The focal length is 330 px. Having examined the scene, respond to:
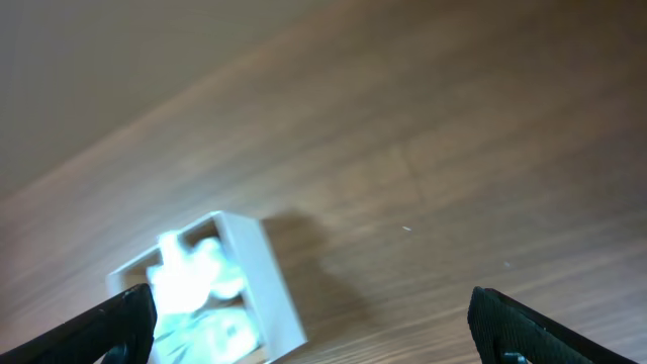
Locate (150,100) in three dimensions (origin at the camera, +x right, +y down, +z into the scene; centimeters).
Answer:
(-32.0, -15.1, 61.2)

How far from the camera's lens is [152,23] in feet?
1.570

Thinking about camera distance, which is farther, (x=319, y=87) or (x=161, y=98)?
(x=161, y=98)

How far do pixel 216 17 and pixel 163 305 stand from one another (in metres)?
0.420

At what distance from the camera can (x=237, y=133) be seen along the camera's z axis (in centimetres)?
55.3

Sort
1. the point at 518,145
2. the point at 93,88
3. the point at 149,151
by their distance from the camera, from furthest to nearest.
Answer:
the point at 149,151 > the point at 93,88 > the point at 518,145

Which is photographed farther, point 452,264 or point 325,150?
point 325,150

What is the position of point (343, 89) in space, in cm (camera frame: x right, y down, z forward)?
(3.5, -14.1, 50.7)

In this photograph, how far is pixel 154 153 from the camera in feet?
1.987

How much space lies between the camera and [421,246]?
1.366 ft

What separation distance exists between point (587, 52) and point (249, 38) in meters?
0.493

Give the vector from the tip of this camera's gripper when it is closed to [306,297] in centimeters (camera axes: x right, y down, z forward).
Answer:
(-1.9, 12.5, 35.3)

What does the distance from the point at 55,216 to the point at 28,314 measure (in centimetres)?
18.4

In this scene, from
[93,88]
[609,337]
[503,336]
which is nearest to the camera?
[503,336]

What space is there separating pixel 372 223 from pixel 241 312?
0.650 ft

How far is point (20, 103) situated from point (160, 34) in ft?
0.839

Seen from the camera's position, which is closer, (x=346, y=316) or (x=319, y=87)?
(x=346, y=316)

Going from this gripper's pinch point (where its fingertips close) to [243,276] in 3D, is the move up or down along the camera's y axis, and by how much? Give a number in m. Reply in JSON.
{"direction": "down", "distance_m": 0.074}

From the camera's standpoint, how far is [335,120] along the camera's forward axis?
0.499 m

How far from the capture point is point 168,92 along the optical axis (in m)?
0.611

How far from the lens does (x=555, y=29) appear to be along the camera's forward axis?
0.426 meters

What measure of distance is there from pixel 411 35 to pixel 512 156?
0.229 meters

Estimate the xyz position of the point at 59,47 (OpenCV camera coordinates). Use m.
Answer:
(-0.371, -0.190, 0.461)

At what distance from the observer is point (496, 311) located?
8.5cm

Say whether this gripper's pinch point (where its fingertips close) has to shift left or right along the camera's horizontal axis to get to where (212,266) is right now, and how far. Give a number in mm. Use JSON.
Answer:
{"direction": "left", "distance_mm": 119}

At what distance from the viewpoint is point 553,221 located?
1.231 ft

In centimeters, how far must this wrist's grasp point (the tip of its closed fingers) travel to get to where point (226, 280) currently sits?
30.6
